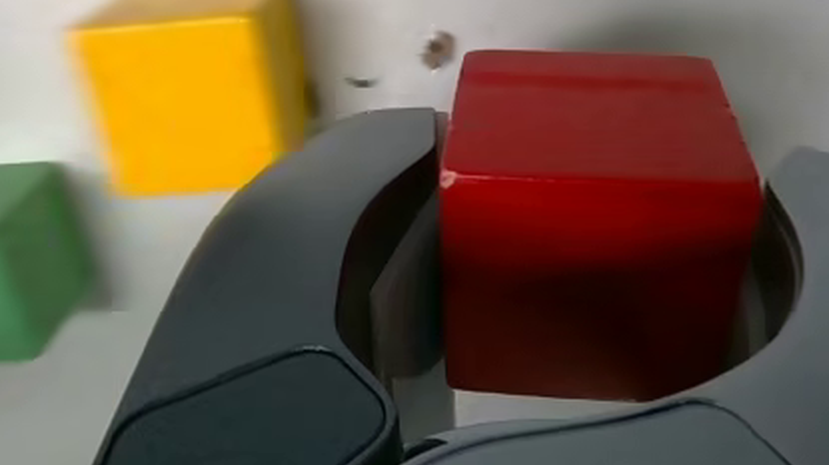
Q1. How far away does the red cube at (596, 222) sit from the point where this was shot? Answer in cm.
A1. 9.6

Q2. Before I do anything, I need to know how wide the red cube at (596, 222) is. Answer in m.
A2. 0.038

